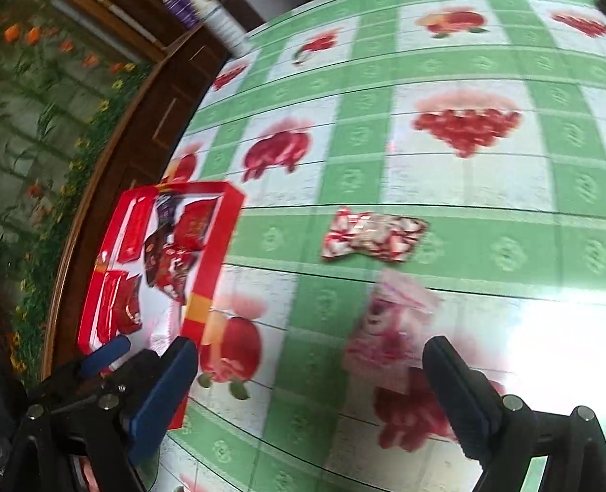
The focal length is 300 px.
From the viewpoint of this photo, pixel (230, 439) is 0.202 m away.
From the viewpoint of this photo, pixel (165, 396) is 0.076 m away.
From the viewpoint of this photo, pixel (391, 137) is 0.224 m away.
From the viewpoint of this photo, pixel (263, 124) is 0.325 m away.
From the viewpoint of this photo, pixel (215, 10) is 0.382 m away.
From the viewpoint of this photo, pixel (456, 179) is 0.182 m away.
